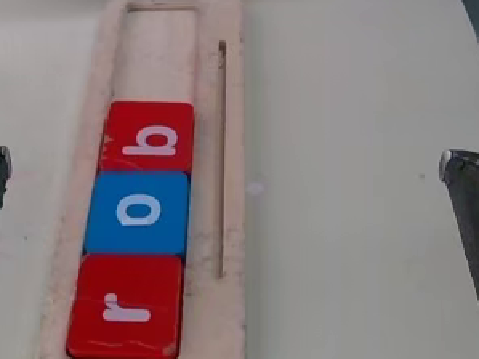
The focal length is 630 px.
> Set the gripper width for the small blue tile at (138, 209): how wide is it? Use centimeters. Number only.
3.1
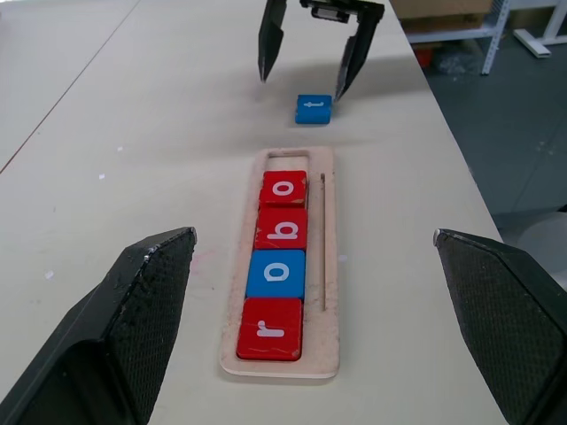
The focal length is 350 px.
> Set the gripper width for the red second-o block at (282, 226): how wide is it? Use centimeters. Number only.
3.1
